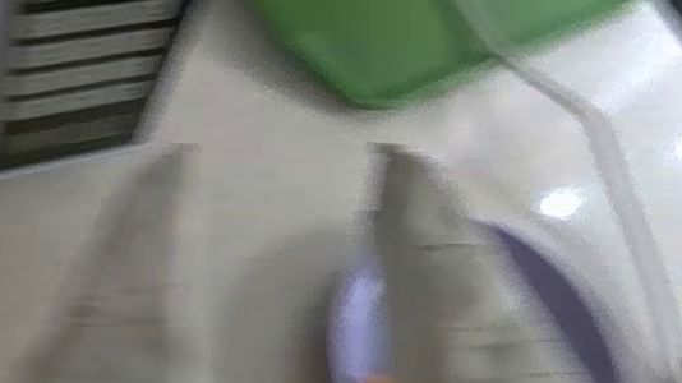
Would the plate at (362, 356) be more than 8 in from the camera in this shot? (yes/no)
Yes.

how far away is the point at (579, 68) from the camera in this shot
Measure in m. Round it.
Roughly 0.69 m.

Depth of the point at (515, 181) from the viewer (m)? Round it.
Roughly 0.60 m.

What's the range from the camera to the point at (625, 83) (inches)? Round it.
Roughly 28 in.

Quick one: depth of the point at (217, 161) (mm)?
Roughly 498 mm.

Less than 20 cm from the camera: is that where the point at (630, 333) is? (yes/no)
No.

